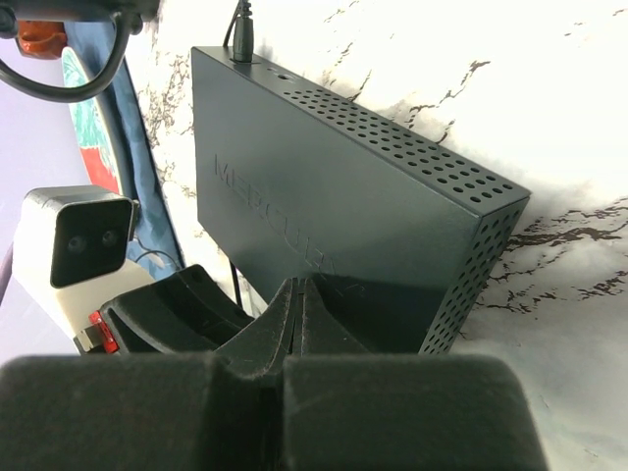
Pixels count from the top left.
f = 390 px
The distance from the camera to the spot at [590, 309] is 96 millimeters.
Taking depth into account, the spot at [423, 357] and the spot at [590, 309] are 87 millimeters apart.
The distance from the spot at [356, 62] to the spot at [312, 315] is 89 millimeters.
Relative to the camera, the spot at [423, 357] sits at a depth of 34 millimeters.
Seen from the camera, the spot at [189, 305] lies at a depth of 189 millimeters.
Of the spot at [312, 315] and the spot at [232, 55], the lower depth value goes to the spot at [312, 315].
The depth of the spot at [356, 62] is 134 millimeters.
